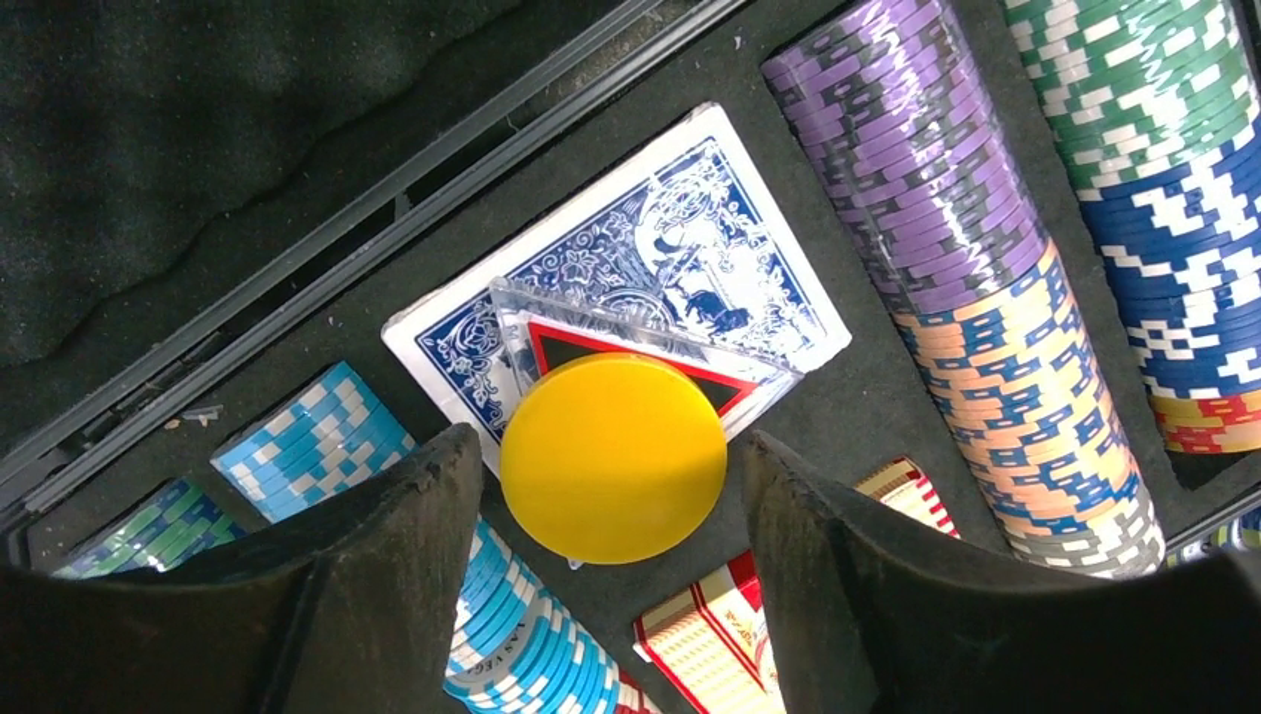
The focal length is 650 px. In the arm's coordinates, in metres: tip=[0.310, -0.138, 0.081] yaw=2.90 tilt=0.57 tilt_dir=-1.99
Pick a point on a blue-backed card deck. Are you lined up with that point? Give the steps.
Blue-backed card deck: pixel (668, 246)
Spot straight below the gripper: (608, 439)
Offset right in the picture ≈ 0.014 m
Offset up in the picture ≈ 0.044 m
Picture right, in the arm's axes = (cos(yaw), sin(yaw)) = (cos(2.90), sin(2.90)) = (-0.971, 0.239)
Picture up, in the arm's axes = (-sin(yaw), cos(yaw)) = (-0.239, -0.971)
Move = offset right × picture right + offset up × picture up = 0.014 × (-0.971, 0.239) + 0.044 × (-0.239, -0.971) = (-0.024, -0.039) m
Target = tip + move = (0.310, -0.138) + (-0.024, -0.039) = (0.286, -0.177) m
Length of the move = √((-0.024)² + (-0.039)²) = 0.046 m
Lined up (within 0.02 m)? 0.046 ≥ 0.02, so no
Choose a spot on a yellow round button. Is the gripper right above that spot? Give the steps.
Yellow round button: pixel (614, 439)
Spot straight below the gripper: (608, 439)
Offset right in the picture ≈ 0.001 m
Offset up in the picture ≈ 0.005 m
Picture right, in the arm's axes = (cos(yaw), sin(yaw)) = (cos(2.90), sin(2.90)) = (-0.971, 0.239)
Picture up, in the arm's axes = (-sin(yaw), cos(yaw)) = (-0.239, -0.971)
Move = offset right × picture right + offset up × picture up = 0.001 × (-0.971, 0.239) + 0.005 × (-0.239, -0.971) = (-0.002, -0.005) m
Target = tip + move = (0.310, -0.138) + (-0.002, -0.005) = (0.308, -0.143) m
Length of the move = √((-0.002)² + (-0.005)²) = 0.005 m
Lined up (within 0.02 m)? 0.005 < 0.02, so yes
